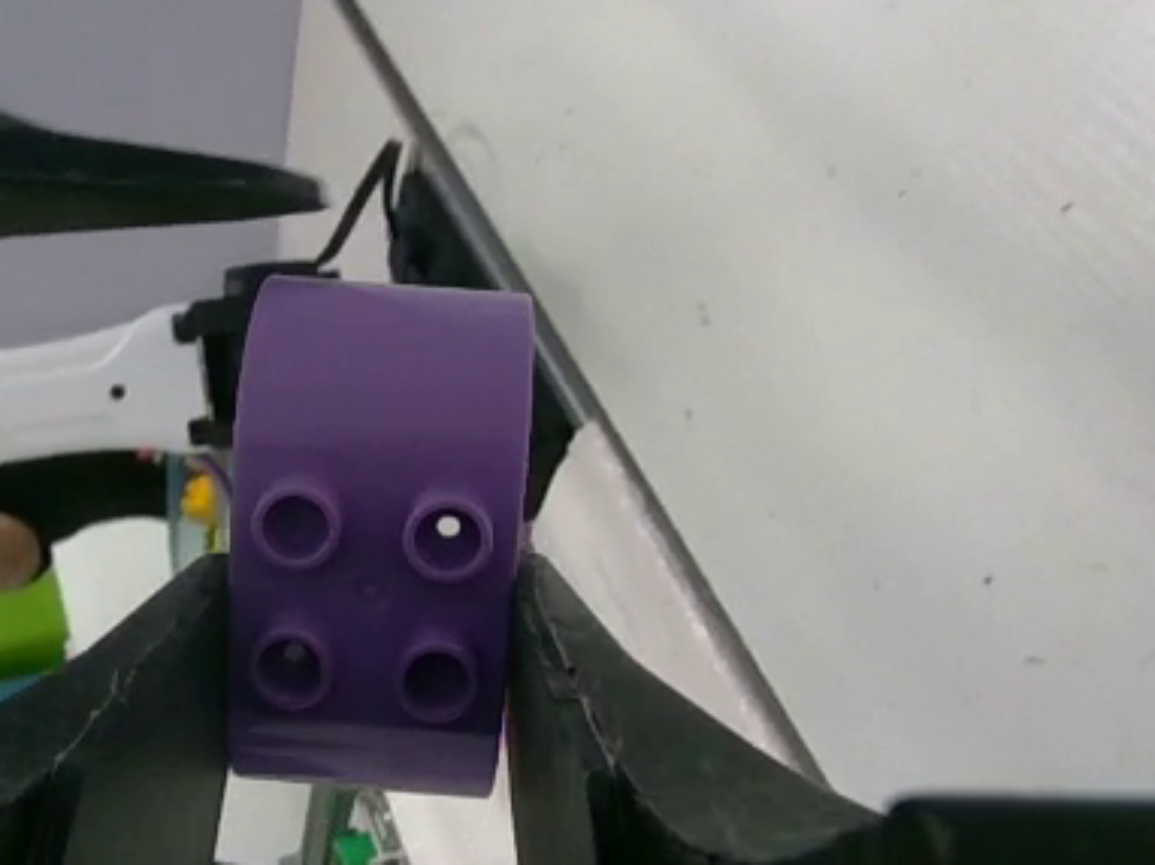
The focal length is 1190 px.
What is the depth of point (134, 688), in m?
0.10
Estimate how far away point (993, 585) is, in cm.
31.9
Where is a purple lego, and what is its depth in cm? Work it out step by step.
Pixel: (385, 394)
Endpoints: (359, 785), (391, 290)
Size in the image = sqrt((391 - 359)^2 + (785 - 290)^2) = 496 px
Physical size ≈ 5.6 cm
Distance = focal length * physical size / size in the image = 1190 * 5.6 / 496 = 13.4 cm
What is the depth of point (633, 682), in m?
0.10
